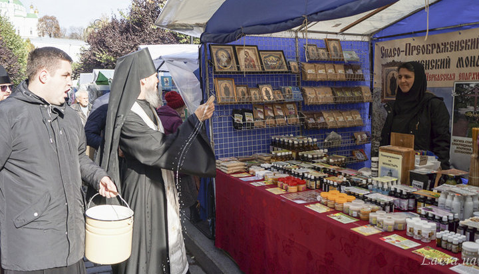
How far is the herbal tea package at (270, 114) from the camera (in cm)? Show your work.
Edge pixels: (267, 104), (271, 126)
Actual span ≈ 33.7 cm
Span in the image = √((271 - 267)² + (126 - 104)²) = 22 px
Focal length ≈ 340 px
Distance = focal length · actual span / span in the image = 340 · 33.7 / 22 = 520.8 cm
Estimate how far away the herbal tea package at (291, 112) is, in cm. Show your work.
Edge pixels: (289, 102), (293, 124)
Actual span ≈ 33.7 cm
Span in the image = √((293 - 289)² + (124 - 102)²) = 22 px
Distance = focal length · actual span / span in the image = 340 · 33.7 / 22 = 520.8 cm
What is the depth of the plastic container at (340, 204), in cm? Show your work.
Edge pixels: (340, 196), (340, 211)
Actual span ≈ 11.3 cm
Span in the image = 211 - 196 = 15 px
Distance = focal length · actual span / span in the image = 340 · 11.3 / 15 = 256.1 cm
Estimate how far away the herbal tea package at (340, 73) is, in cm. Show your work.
Edge pixels: (338, 64), (341, 80)
Actual span ≈ 26.8 cm
Span in the image = √((341 - 338)² + (80 - 64)²) = 16 px
Distance = focal length · actual span / span in the image = 340 · 26.8 / 16 = 569.5 cm
